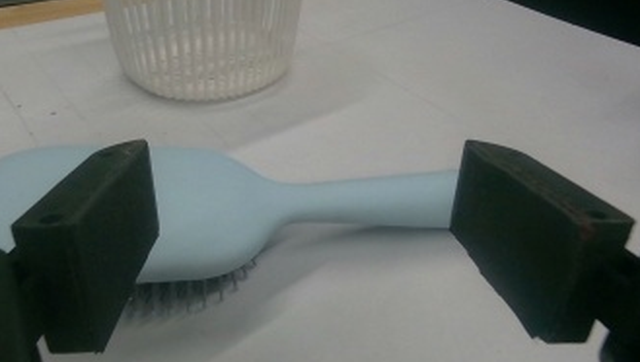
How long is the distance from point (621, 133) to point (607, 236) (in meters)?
0.313

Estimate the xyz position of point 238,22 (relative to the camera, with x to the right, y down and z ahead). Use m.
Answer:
(-0.049, -0.094, 0.251)

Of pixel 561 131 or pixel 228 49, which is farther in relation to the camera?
pixel 561 131

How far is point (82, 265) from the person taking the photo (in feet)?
0.225

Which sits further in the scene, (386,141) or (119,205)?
(386,141)

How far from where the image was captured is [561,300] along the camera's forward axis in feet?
0.261

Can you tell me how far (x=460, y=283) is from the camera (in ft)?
0.663

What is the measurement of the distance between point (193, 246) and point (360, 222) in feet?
0.260

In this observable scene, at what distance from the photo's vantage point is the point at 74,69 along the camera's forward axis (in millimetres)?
290

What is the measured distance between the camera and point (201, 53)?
0.832 ft

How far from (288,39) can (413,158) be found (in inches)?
4.69

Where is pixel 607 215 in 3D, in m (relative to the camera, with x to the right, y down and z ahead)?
(0.050, 0.006, 0.077)

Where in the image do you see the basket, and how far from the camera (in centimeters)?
(197, 24), 24.1 centimeters

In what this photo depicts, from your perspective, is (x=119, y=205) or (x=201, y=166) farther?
(x=201, y=166)

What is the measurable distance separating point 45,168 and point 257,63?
160 millimetres

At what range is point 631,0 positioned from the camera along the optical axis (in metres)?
0.510

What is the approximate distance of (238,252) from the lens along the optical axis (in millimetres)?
159

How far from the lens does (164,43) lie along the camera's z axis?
0.809 feet

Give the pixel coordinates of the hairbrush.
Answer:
[222, 203]
